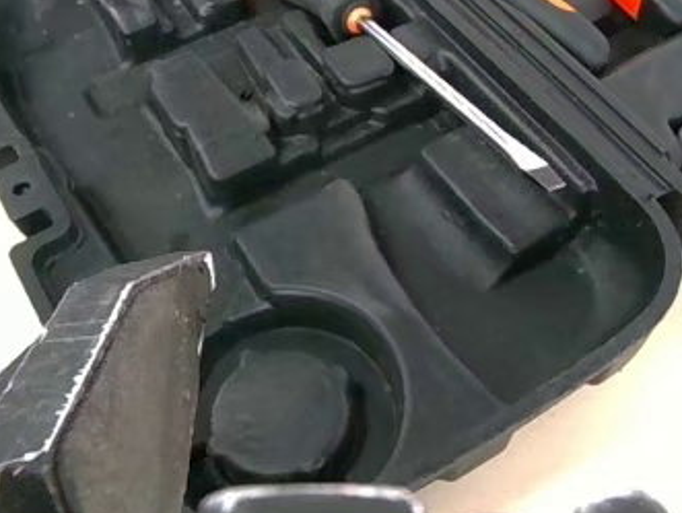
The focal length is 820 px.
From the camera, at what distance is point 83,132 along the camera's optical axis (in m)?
0.249

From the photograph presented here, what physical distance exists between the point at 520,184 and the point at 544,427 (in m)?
0.065

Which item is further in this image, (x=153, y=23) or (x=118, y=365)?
(x=153, y=23)

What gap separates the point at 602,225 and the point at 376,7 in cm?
10.2

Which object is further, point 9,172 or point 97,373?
point 9,172

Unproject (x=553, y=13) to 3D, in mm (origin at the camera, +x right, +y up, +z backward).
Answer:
(62, 71, -232)

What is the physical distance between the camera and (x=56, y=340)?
0.233 feet

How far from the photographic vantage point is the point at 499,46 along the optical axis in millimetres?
231

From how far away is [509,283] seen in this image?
203 millimetres

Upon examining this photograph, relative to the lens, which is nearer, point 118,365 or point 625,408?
point 118,365

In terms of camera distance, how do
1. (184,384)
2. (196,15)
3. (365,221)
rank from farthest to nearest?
(196,15), (365,221), (184,384)

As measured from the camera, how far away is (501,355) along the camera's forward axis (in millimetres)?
188

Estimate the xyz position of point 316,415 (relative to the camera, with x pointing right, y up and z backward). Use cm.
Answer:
(-0.5, -3.5, -18.0)

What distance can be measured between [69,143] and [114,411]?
0.633ft

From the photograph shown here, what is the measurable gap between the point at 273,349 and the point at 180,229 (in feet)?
0.169

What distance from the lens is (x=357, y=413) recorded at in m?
0.180

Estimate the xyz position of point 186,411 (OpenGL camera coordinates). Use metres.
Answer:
(-0.017, -0.017, -0.093)

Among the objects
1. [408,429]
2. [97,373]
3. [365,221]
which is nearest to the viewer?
[97,373]

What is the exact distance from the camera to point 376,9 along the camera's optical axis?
0.252 meters

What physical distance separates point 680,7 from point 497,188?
8.6 cm

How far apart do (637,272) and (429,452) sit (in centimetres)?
6.8

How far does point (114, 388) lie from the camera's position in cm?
7.0

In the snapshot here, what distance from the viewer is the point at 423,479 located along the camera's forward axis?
0.159 m
